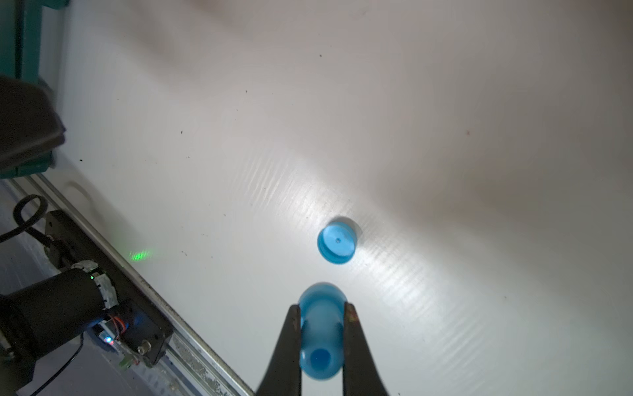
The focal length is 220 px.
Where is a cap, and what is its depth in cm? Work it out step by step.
Pixel: (337, 244)
Edges: (326, 259), (349, 225)
Apparent size = √((349 − 326)² + (259 − 225)²) = 41 px
Real size ≈ 2.7 cm
Distance = focal length × real size ÷ apparent size = 220 × 2.7 ÷ 41 = 14.5 cm
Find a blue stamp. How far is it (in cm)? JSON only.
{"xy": [320, 342], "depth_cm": 8.0}
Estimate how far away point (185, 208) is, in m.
0.186
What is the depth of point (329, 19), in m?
0.121
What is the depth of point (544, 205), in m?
0.109
